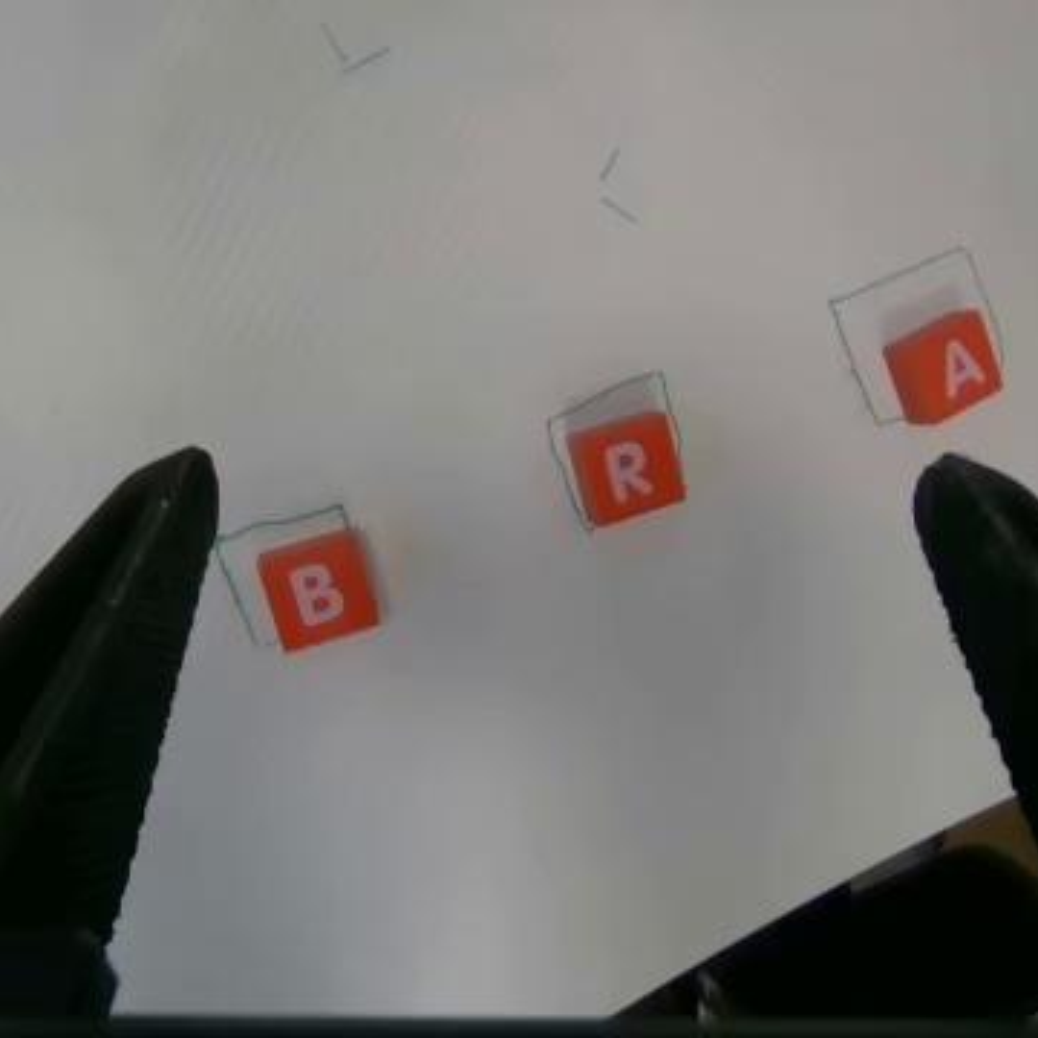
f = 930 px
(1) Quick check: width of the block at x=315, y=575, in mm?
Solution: 30 mm.
